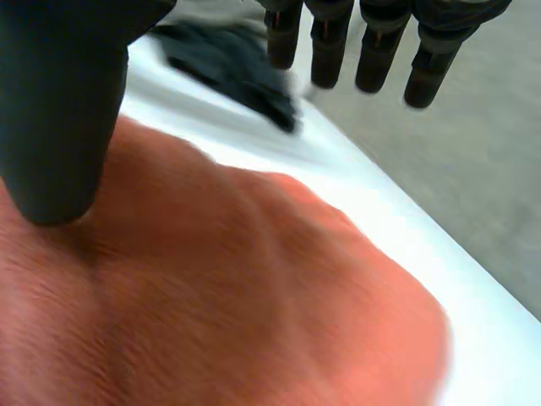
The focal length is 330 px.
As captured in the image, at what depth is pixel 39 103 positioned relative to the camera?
0.064 meters

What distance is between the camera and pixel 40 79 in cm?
6.0

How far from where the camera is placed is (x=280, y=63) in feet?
0.535
